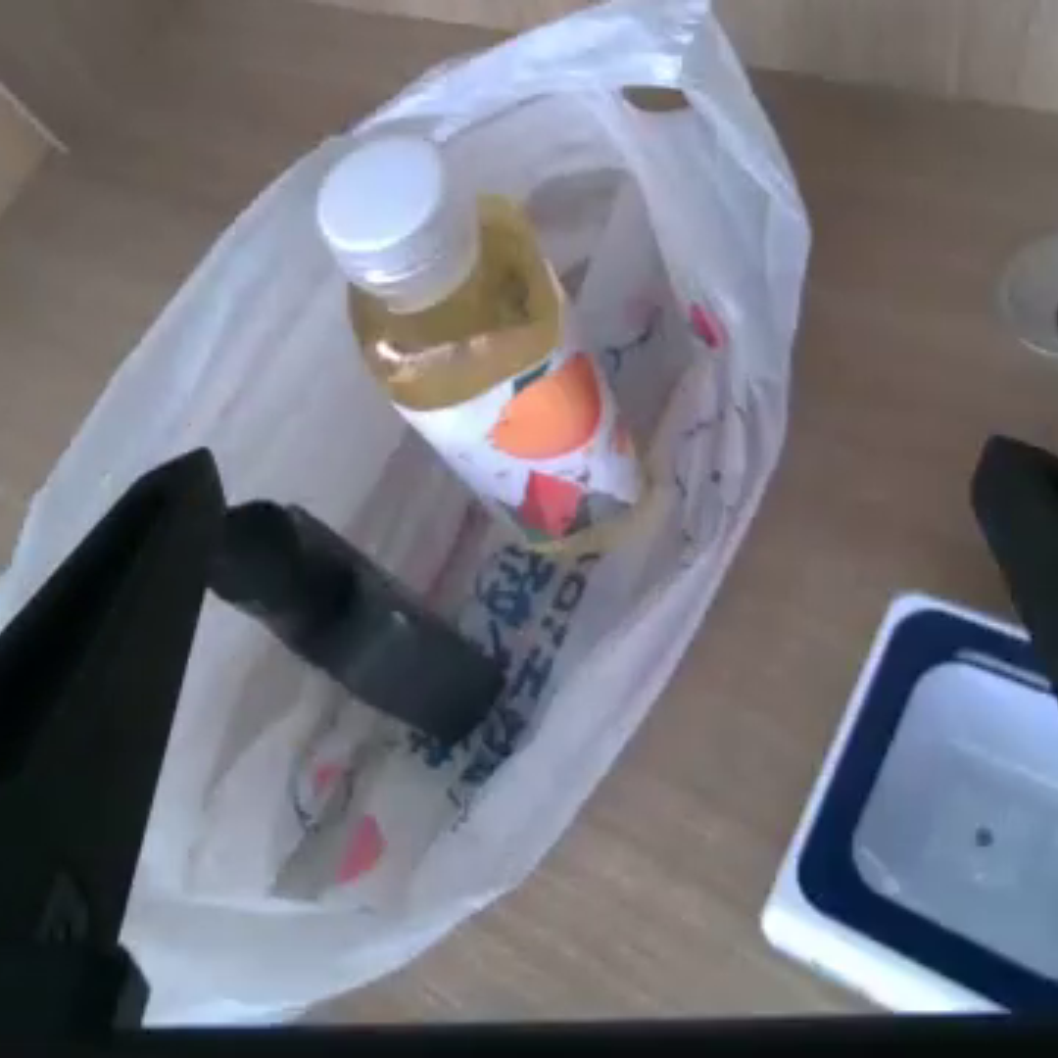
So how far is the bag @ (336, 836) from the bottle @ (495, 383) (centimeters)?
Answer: 19.3 centimeters
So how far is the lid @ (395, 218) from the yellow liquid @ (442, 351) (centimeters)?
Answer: 4.3 centimeters
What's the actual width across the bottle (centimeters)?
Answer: 5.9 centimeters
